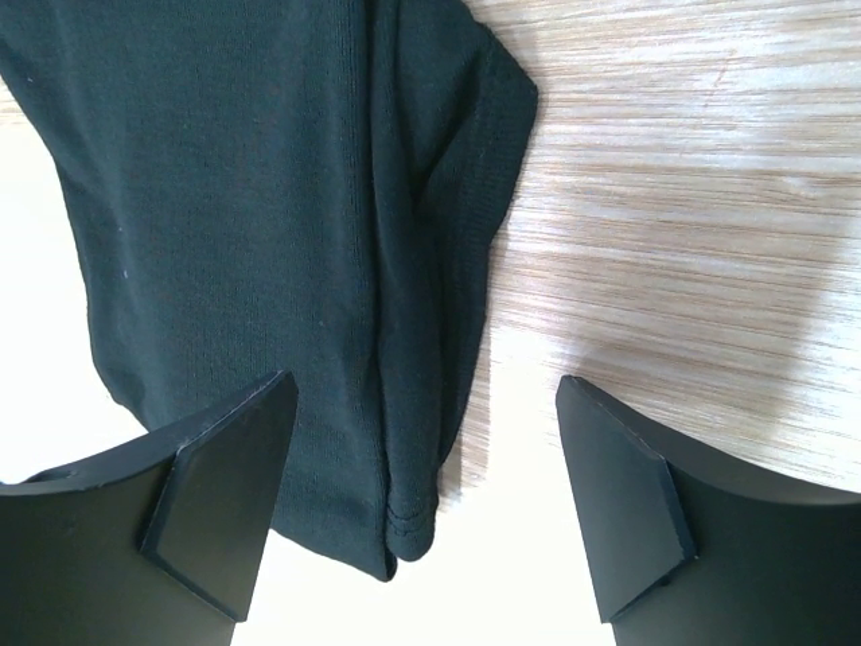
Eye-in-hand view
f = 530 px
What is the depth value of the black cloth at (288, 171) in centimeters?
15.3 cm

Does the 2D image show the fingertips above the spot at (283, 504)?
yes

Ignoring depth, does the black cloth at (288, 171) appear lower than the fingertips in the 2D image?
no

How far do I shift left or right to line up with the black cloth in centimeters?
3.9 cm left

